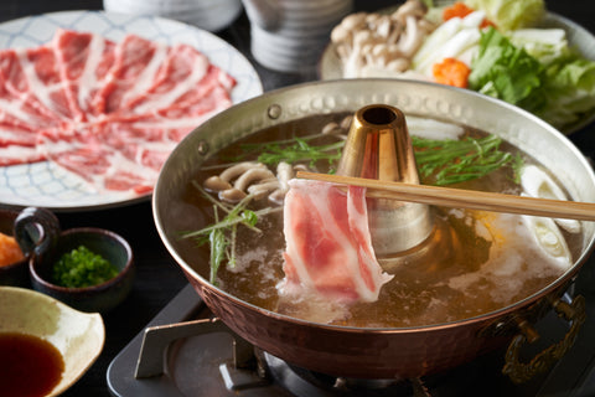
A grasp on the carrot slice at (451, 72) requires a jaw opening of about 3.3 cm.
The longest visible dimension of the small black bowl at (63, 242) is 9.7 cm.
